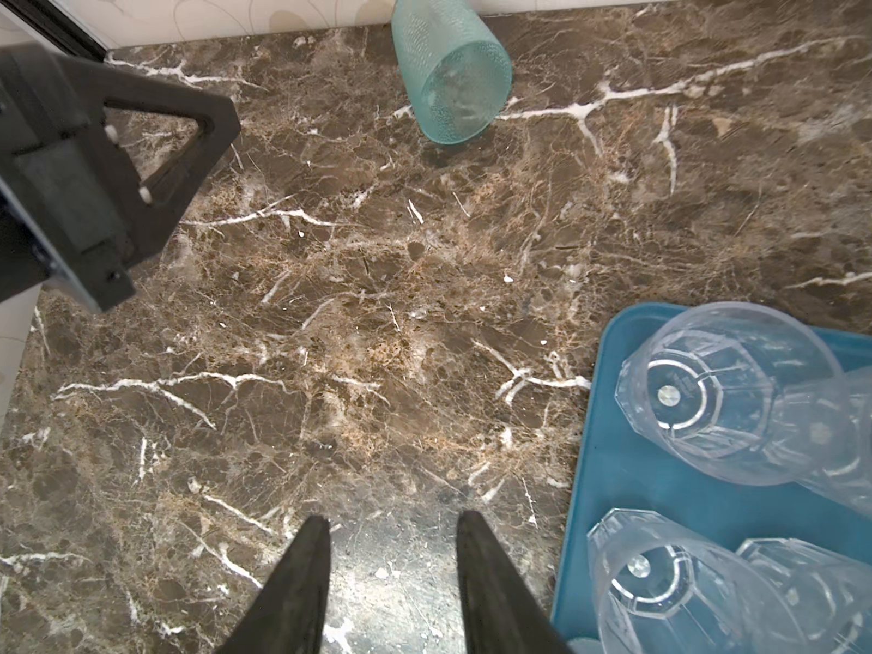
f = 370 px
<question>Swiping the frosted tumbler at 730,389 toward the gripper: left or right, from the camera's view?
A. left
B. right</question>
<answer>A</answer>
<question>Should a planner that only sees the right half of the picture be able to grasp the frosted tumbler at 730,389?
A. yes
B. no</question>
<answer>A</answer>
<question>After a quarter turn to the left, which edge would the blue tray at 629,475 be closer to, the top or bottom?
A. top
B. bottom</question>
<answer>A</answer>
